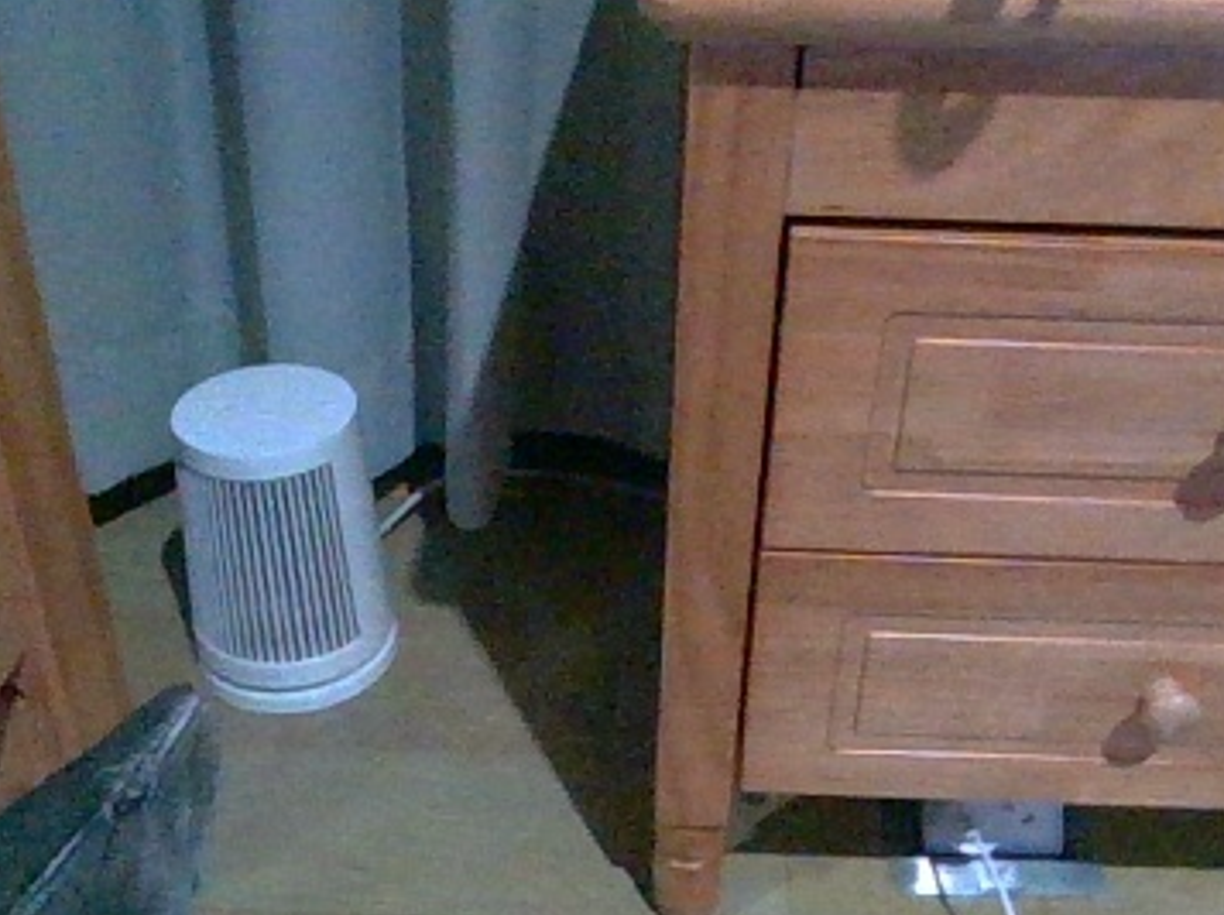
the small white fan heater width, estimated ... 11.3 cm.
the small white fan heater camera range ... 82.7 cm.
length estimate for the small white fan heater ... 21.6 cm.
